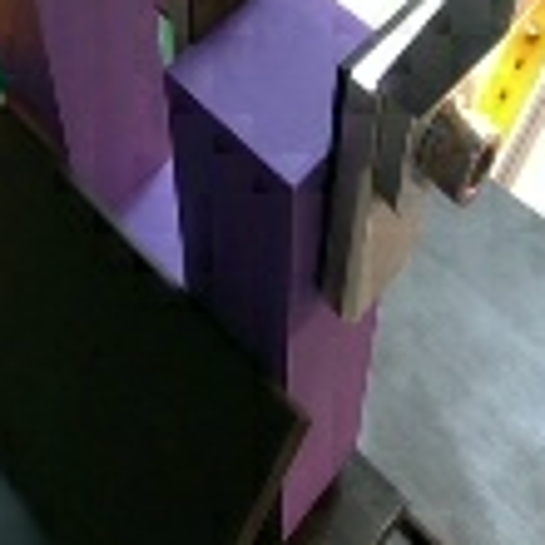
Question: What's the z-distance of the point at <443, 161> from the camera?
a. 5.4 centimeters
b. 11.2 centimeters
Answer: b

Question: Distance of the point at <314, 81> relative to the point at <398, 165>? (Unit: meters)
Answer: 0.023 meters

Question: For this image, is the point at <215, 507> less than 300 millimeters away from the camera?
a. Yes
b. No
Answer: a

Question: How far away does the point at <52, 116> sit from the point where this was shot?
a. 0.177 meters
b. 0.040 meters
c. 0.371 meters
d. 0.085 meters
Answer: a

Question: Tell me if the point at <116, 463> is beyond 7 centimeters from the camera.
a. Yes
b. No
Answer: a

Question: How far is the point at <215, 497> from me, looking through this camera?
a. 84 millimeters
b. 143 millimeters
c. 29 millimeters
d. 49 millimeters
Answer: b

